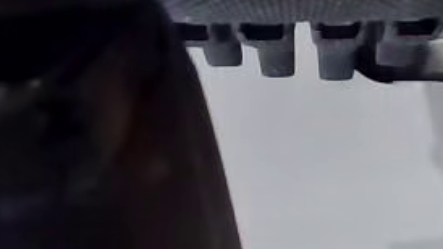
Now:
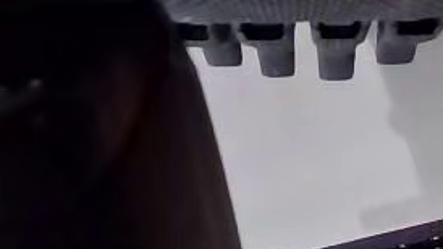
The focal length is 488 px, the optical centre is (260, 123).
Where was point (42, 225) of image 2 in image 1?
on the gripper
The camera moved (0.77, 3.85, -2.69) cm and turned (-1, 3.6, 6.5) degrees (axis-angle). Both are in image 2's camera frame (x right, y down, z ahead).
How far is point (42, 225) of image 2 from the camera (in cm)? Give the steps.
Same point in image 1: it moves with the camera, so can't triangulate
Depth ≈ 4.9 cm
